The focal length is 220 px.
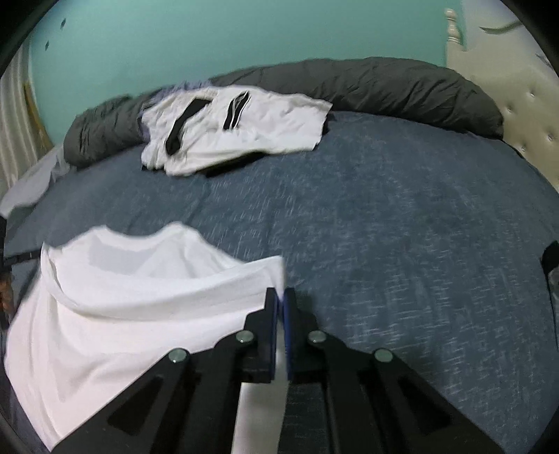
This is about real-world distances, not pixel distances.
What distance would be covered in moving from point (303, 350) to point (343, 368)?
0.019 metres

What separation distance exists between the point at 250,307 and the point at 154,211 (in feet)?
0.781

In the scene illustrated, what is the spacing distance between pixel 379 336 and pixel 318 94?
20.32 inches

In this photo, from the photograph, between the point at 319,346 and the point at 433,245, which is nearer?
the point at 319,346

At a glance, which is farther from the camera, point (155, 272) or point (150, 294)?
point (155, 272)

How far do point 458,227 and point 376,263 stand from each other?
0.431 feet

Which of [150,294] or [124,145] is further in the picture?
[124,145]

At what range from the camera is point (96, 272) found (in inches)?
7.91

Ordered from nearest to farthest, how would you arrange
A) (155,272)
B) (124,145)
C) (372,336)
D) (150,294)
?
(372,336), (150,294), (155,272), (124,145)

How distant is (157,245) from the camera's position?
0.221 meters

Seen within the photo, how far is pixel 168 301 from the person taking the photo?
157 mm

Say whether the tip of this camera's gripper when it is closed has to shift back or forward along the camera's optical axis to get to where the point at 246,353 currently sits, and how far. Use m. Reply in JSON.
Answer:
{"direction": "back", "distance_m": 0.056}

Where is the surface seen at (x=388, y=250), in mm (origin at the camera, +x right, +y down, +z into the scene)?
(103, 8, 185)

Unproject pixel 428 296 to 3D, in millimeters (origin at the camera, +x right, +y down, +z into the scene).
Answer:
(126, 46, 146)

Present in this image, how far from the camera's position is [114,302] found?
16.2 centimetres

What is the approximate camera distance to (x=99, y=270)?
0.205m

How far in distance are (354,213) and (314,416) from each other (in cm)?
19.7

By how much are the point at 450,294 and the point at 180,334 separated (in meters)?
0.230

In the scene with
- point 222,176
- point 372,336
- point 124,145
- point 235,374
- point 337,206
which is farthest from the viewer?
point 124,145

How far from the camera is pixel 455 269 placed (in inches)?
6.14

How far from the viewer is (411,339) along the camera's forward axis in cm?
12.6

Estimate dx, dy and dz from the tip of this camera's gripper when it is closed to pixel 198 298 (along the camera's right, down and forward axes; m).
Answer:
(-0.065, 0.007, 0.028)

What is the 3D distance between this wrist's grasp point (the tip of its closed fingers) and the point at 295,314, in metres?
0.032

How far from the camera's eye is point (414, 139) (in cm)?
34.8

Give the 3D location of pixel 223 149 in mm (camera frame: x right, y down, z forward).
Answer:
(-100, -164, 348)

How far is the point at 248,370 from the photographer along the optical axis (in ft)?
0.216

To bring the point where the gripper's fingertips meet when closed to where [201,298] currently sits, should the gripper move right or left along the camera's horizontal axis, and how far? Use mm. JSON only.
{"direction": "left", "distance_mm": 62}
